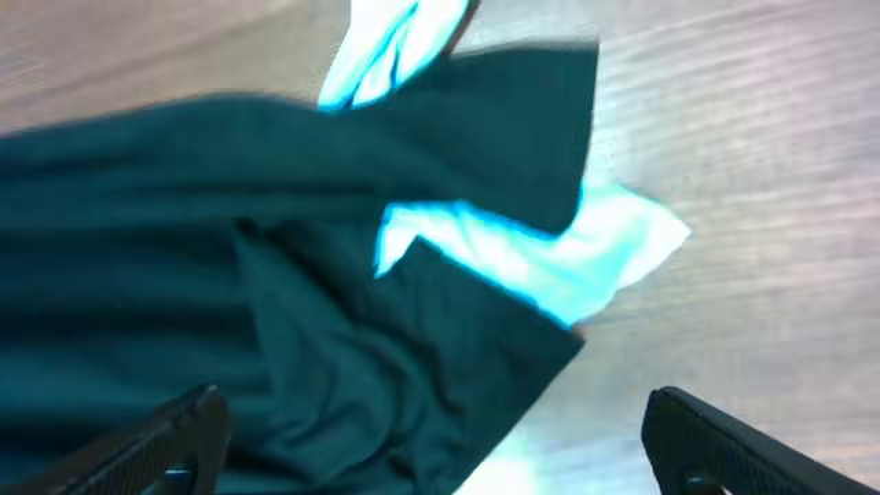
[request] How far is the black garment located at (190,208) from the end of the gripper fingers?
[reply] Approximately 14.1 inches.
[request] Which side would I find the cloth located at (564,272) on relative to my fingers, left or right?
[reply] Right.
[request] If we only count the gripper's forward direction, how far is the cloth located at (564,272) from the fingertips?
[reply] Approximately 8.6 inches.
